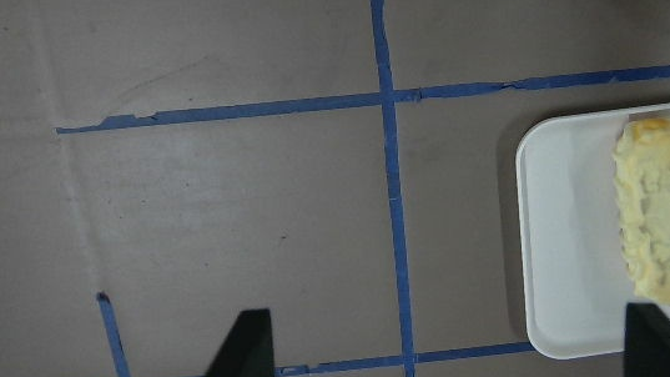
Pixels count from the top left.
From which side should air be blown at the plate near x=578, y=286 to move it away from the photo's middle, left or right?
Left.
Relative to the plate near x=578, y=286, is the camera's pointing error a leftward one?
Yes.
